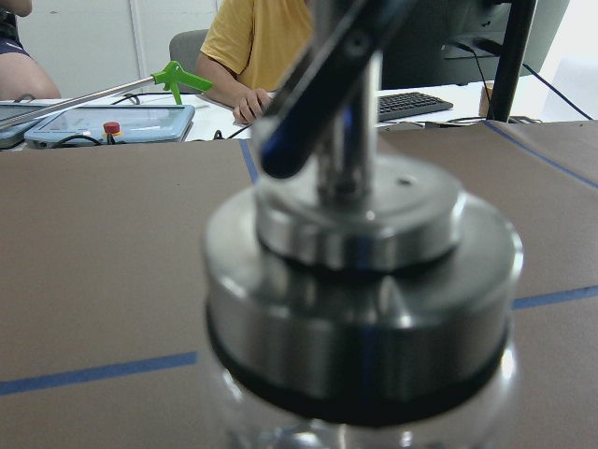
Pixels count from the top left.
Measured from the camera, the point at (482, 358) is 18.5 centimeters away.
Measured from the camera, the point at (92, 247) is 37.5 centimeters away.
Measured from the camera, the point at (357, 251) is 16.0 centimeters away.
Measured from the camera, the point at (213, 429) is 23.0 centimeters away.
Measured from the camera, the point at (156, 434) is 22.6 centimeters away.
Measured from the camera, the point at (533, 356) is 28.2 centimeters away.
